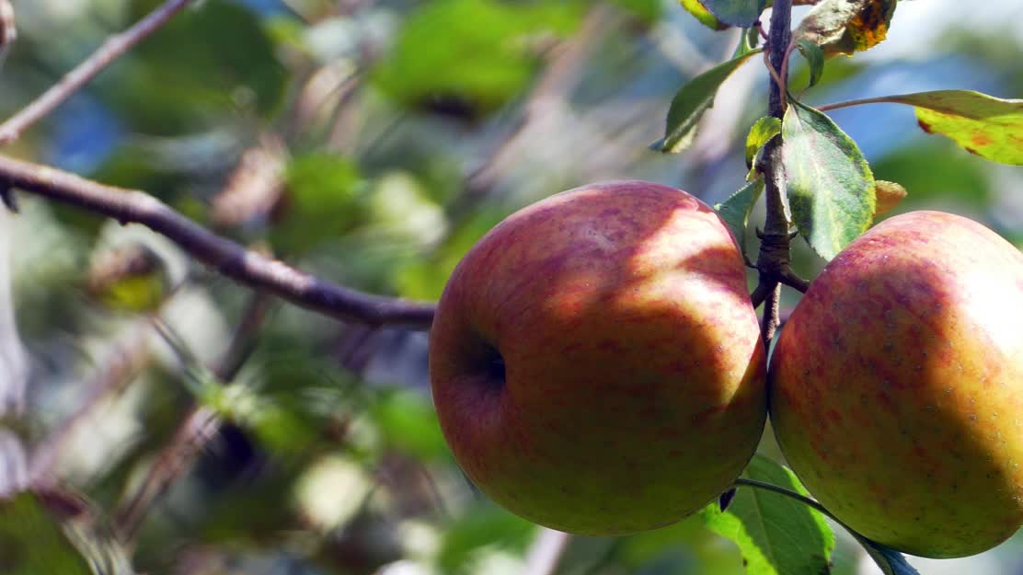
Please determine how far apart the red and yellow apple at [600, 359] and the green leaf at [1017, 125] are. I need it in centimetres. Format: JSON
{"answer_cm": 10.6}
What's the camera's distance to the red and yellow apple at [600, 359]? I need it in centimetres. Format: JSON
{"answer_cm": 30.1}
How much distance lies between the spot at pixel [871, 350] and the cluster of two apples at [689, 380], point to point? I need it in centimetres. Format: JSON
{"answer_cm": 3.6}
Need depth of the cluster of two apples from the camera. I need it in centimetres. Format: JSON
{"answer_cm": 30.3}
How far from the camera would you say the green leaf at [1017, 125] is? I need it in centimetres. Format: JSON
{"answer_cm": 32.9}
Distance of the spot at pixel [835, 304] from the lens? I need it in centimetres. Format: JSON
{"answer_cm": 30.7}
Are the camera and the spot at pixel [871, 350] separated by more than 20 centimetres? Format: JSON
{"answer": true}
How far back from the lens is the spot at pixel [896, 507]? I need it in centimetres. Format: JSON
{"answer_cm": 30.2}
